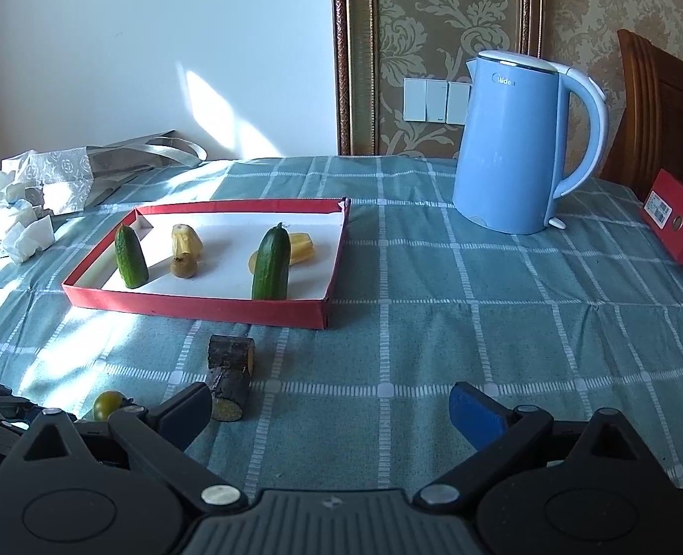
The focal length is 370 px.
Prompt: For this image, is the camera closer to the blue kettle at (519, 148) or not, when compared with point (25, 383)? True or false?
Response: False.

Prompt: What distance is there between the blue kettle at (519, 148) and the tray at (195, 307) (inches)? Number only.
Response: 16.2

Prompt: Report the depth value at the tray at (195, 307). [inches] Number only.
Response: 13.1

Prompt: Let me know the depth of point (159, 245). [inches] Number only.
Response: 17.9

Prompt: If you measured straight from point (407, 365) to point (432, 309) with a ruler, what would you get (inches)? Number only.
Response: 2.9

